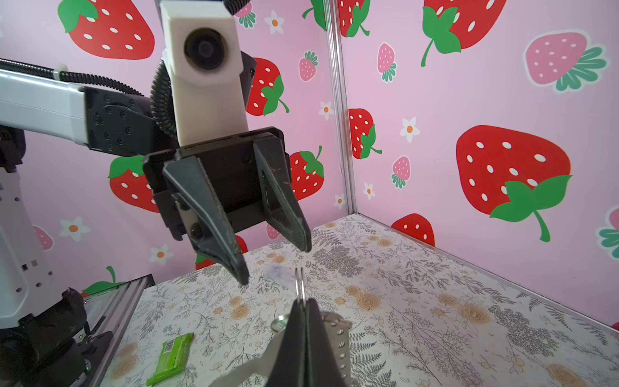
<question>the depth at the surface at (470, 351) in inches? Use a full sentence.</question>
<answer>The range from the camera to the surface at (470, 351) is 12.3 inches.</answer>
<question>For this image, is the camera closer to the surface at (502, 136) or not, when compared with the surface at (337, 183)? Reply YES or NO.</question>
<answer>YES</answer>
<question>Which one is less deep in the scene, the surface at (562, 179) or the surface at (49, 182)? Use a full sentence.</question>
<answer>Comparing how far the surface at (562, 179) and the surface at (49, 182) are from the camera, the nearer is the surface at (562, 179).</answer>
<question>Compare the depth of the surface at (560, 168) and the surface at (138, 270). Which is farther? Use a full sentence.</question>
<answer>Measured from the camera, the farther of the surface at (560, 168) and the surface at (138, 270) is the surface at (138, 270).</answer>
